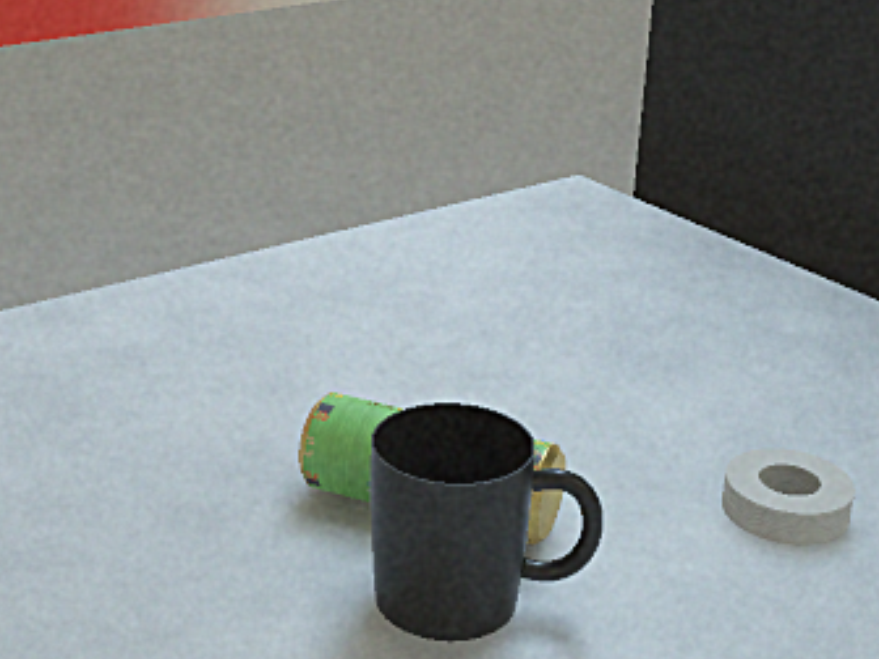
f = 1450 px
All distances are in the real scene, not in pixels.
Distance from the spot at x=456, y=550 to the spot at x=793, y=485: 23.9 centimetres
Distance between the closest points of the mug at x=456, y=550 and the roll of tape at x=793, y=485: 11.6 centimetres
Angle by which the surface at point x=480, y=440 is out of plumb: 1°
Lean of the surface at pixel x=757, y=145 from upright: 0°
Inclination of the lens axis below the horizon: 25°
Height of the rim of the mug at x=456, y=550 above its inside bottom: 8.0 centimetres
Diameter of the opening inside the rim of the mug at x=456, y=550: 7.3 centimetres
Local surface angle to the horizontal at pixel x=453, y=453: 89°
